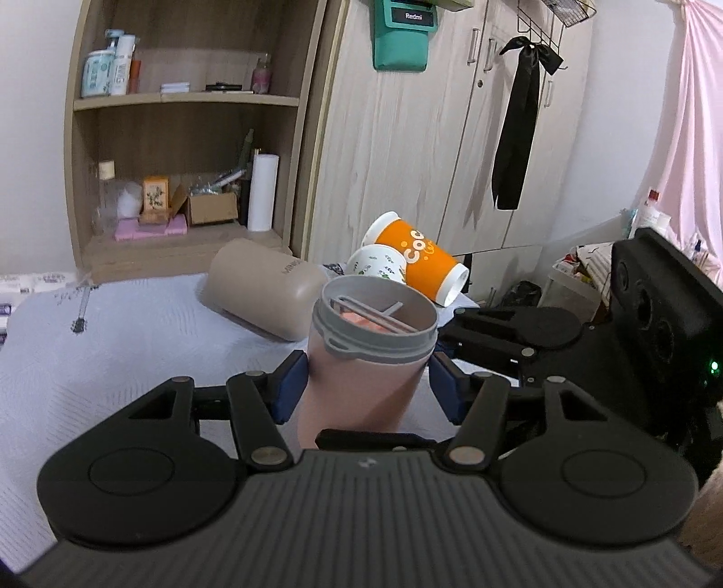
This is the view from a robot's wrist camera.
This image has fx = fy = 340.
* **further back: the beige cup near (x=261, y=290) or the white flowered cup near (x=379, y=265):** white flowered cup
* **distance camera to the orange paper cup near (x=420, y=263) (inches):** 16.8
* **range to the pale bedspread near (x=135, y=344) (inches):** 10.2
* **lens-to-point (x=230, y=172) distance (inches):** 32.1
